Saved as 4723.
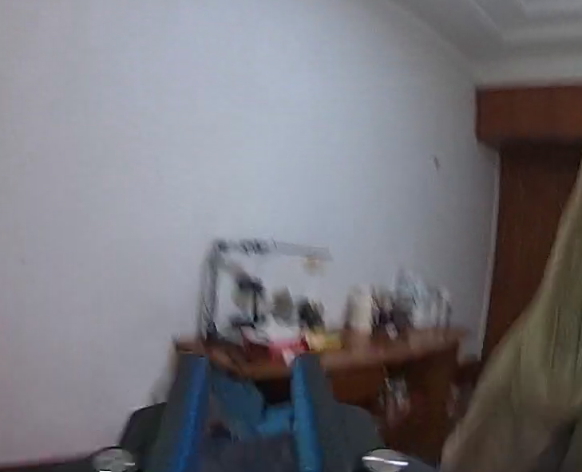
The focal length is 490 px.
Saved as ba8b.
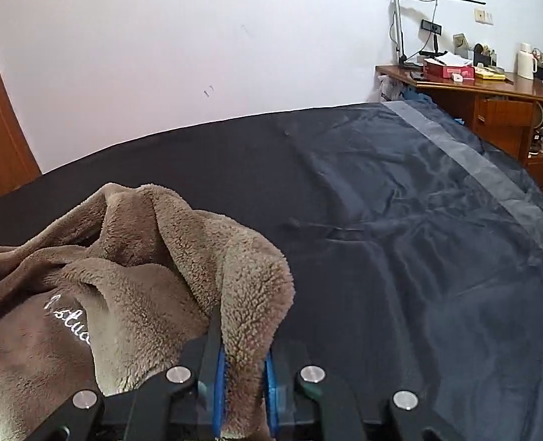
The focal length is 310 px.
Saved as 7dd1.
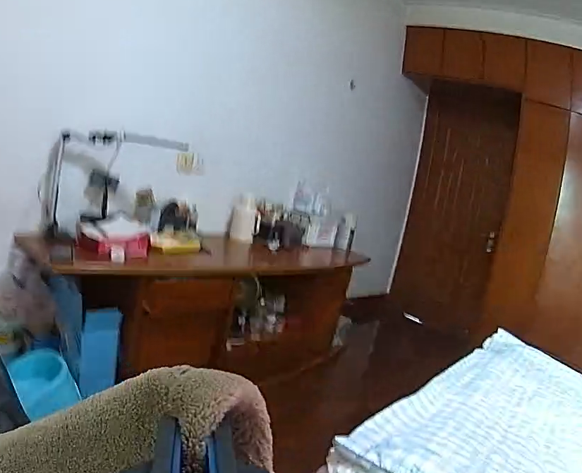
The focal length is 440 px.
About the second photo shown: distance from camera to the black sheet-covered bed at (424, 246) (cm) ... 24
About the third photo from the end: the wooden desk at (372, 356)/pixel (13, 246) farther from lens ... wooden desk at (372, 356)
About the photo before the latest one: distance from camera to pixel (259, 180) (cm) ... 36
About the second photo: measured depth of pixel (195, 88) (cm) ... 149
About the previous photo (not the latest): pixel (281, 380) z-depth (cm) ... 8
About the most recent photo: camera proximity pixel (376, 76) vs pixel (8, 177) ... pixel (8, 177)
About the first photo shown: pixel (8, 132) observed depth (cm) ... 150
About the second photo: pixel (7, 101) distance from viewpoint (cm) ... 132
